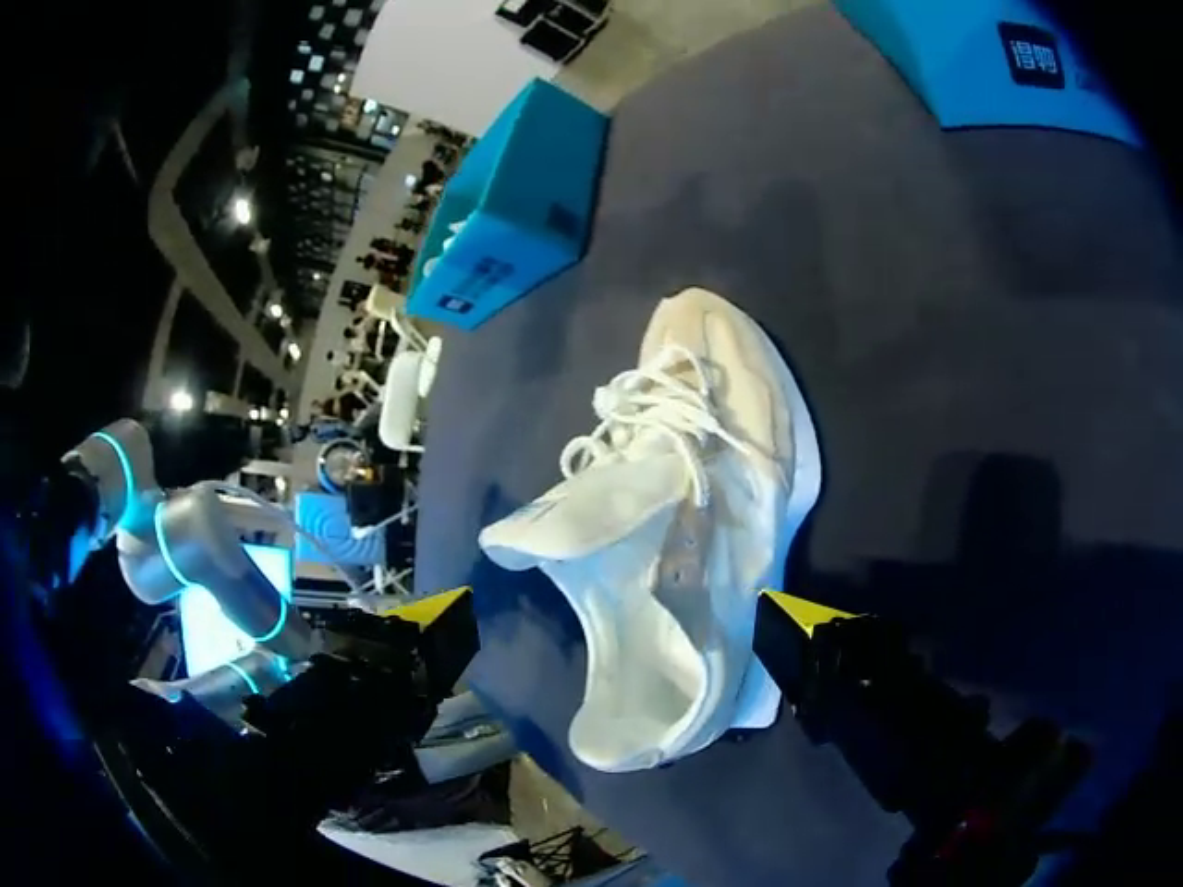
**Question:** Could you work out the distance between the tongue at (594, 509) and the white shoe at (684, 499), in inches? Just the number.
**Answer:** 1.5

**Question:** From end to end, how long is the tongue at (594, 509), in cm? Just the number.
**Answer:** 8.5

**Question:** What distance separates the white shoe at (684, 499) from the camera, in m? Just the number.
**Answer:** 0.153

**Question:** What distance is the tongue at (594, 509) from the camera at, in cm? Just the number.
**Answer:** 13.6

